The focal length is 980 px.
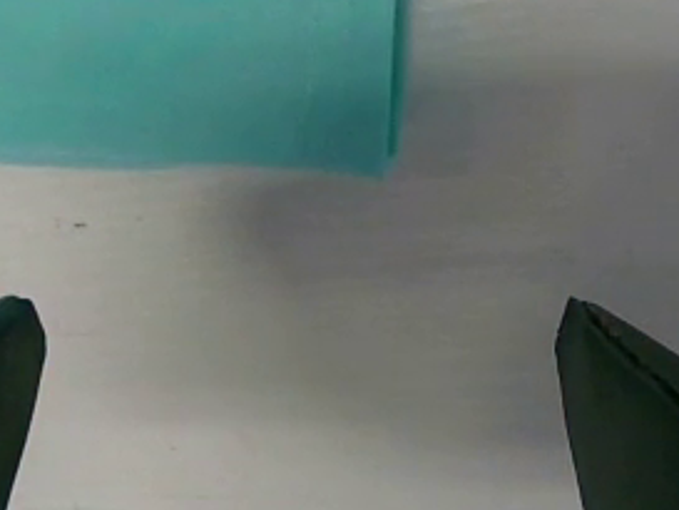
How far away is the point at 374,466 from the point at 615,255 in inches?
3.02

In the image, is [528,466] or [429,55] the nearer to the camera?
[429,55]

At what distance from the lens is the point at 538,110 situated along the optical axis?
0.592ft

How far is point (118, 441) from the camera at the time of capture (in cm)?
23.8

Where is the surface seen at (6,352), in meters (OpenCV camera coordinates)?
(-0.047, 0.013, 0.136)

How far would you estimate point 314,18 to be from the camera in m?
0.178

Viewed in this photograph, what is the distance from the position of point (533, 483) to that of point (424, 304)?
5.3 centimetres

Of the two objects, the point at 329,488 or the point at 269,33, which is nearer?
the point at 269,33

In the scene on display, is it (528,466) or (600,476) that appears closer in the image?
(600,476)

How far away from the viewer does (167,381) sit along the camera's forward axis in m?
0.226

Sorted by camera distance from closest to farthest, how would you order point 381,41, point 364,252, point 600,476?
point 600,476
point 381,41
point 364,252

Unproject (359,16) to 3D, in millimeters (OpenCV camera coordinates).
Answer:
(4, -44, 176)

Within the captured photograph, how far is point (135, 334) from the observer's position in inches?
8.69

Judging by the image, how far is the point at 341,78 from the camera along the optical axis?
7.19 inches

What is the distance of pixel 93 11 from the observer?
184 millimetres

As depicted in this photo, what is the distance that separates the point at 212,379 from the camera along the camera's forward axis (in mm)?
224

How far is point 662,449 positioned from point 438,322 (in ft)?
0.332

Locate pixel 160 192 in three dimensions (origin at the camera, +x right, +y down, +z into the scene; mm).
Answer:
(-37, -13, 202)

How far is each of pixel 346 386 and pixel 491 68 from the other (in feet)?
0.262

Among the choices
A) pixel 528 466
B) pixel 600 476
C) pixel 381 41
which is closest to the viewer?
pixel 600 476

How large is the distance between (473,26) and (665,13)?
0.109ft

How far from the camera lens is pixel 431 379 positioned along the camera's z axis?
0.214 meters

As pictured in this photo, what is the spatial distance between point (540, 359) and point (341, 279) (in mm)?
45
